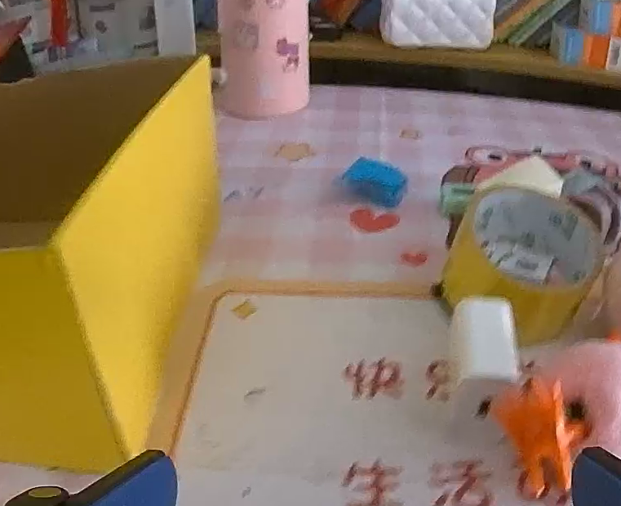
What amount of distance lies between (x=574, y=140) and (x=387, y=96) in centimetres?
19.9

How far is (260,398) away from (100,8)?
70.5 centimetres

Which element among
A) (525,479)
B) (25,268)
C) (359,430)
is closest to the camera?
(25,268)

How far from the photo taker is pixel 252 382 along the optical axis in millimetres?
293

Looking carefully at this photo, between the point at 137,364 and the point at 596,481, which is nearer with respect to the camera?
the point at 596,481

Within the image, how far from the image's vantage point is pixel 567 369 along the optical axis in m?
0.230

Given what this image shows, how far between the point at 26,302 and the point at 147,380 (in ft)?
0.298

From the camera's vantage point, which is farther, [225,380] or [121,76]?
[121,76]

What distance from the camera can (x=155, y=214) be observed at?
277mm

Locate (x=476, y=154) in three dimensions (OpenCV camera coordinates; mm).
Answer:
(142, -87, 510)

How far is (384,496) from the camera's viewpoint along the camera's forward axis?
9.31 inches

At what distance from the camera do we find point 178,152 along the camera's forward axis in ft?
1.015

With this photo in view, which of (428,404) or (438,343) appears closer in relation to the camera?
(428,404)

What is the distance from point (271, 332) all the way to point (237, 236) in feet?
0.324

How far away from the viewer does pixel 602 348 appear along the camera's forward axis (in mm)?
231

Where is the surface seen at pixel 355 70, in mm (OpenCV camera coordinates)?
(49, -211, 684)

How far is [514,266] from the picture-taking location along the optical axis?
33.9cm

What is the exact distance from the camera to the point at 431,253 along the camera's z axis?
1.255 ft

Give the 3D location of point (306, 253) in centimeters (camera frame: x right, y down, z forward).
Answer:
(-0.3, 0.1, 38.5)

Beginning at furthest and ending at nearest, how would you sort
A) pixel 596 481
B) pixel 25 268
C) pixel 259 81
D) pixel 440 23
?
pixel 440 23 → pixel 259 81 → pixel 25 268 → pixel 596 481

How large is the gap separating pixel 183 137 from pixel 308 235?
119 millimetres

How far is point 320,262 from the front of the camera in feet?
1.230

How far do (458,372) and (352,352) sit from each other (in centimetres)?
7.5
